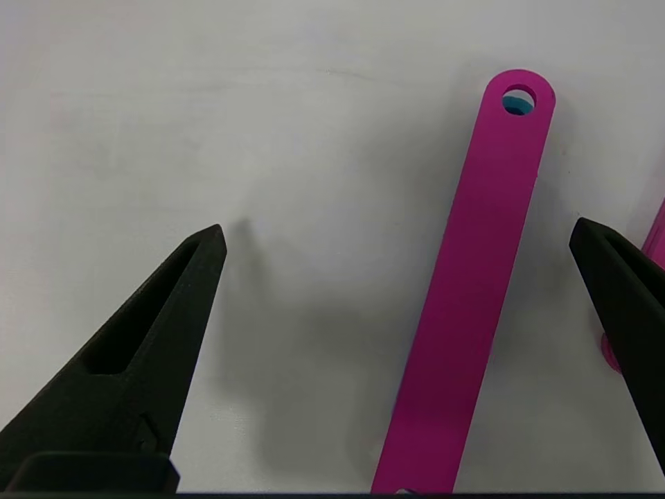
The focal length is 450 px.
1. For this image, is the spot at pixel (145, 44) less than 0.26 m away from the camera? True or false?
true
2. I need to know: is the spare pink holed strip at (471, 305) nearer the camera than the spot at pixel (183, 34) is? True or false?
true
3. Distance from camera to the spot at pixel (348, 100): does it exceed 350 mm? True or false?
false
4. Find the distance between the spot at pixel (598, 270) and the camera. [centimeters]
~11 cm
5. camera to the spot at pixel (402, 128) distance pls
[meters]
~0.14 m
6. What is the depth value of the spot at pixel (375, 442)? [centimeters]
~13 cm
